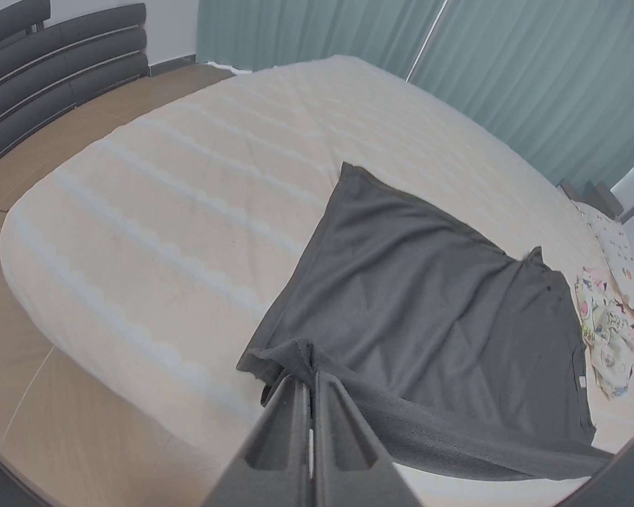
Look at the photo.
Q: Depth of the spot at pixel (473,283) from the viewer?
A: Roughly 11.4 in
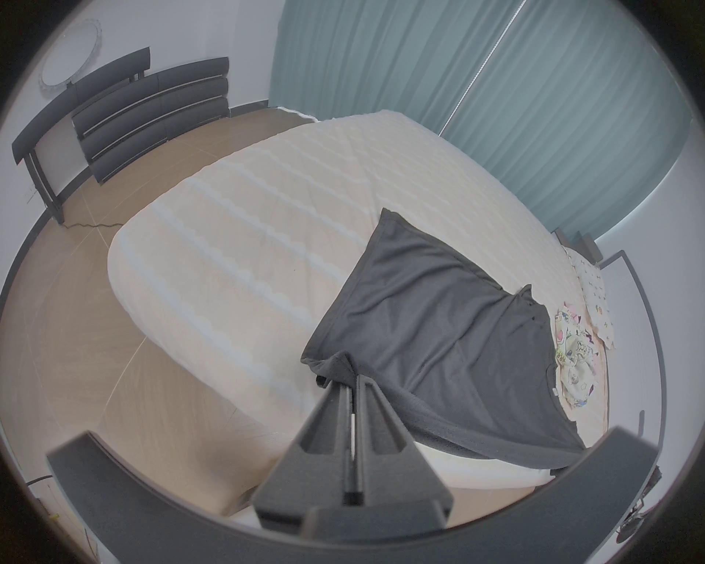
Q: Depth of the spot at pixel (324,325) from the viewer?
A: Roughly 8.7 in
